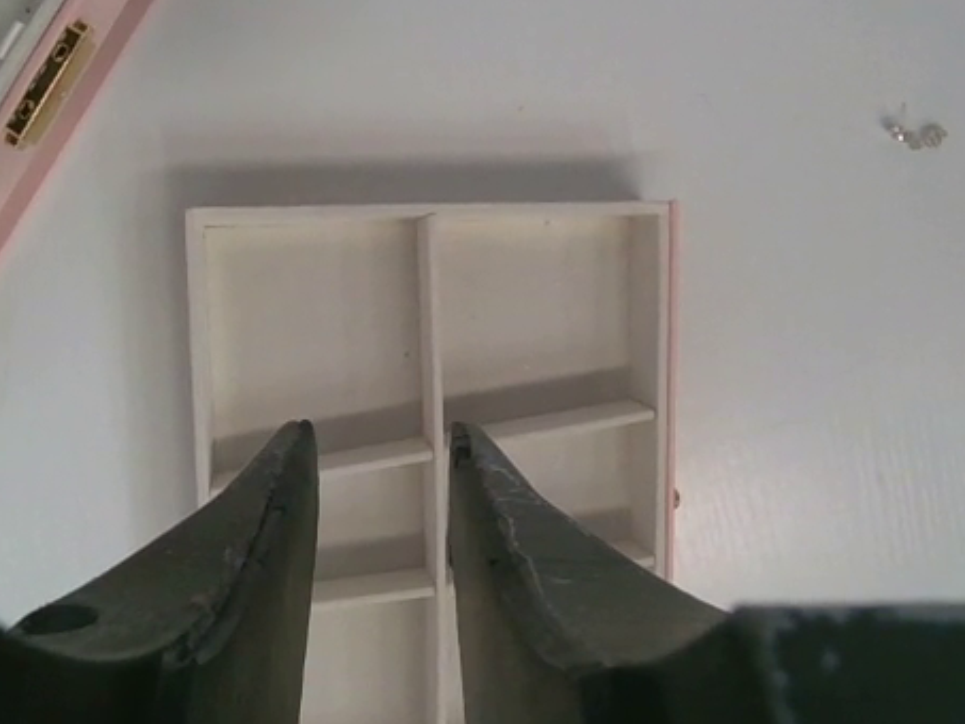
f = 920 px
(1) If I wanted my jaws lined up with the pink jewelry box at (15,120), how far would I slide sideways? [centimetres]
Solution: 9.8 cm to the left
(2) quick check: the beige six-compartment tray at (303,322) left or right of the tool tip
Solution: left
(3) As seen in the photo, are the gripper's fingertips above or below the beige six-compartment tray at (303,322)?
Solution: below
